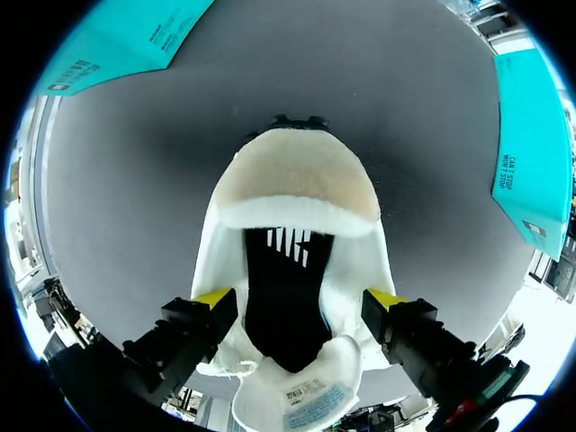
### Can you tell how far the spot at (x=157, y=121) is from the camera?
12.7 centimetres

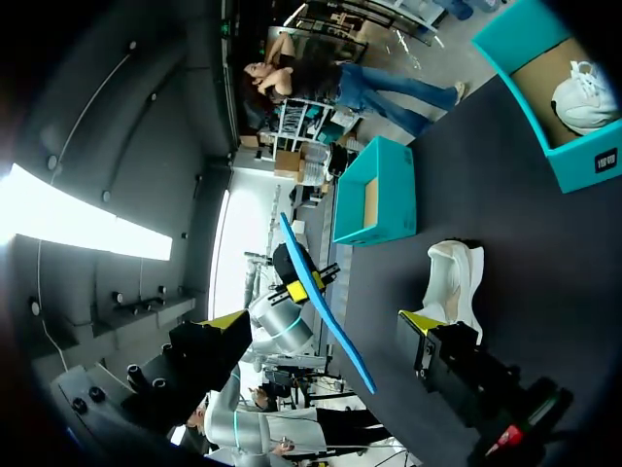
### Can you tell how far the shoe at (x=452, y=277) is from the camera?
36.8 centimetres

